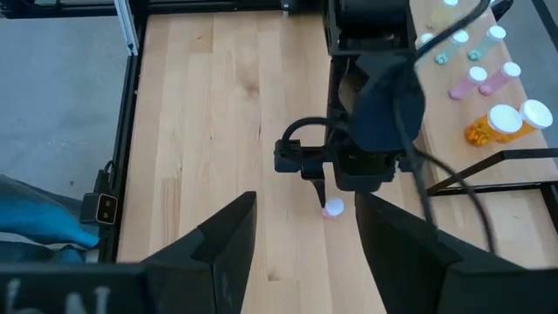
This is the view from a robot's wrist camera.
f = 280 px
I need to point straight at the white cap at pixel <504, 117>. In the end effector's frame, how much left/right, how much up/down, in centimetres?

Shift 31.9 centimetres to the right and 3.5 centimetres down.

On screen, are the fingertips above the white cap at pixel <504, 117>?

No.

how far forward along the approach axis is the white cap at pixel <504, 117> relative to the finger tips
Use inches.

Roughly 12.0 inches ahead of the tips.

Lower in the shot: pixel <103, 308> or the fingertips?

Pixel <103, 308> is lower in the shot.

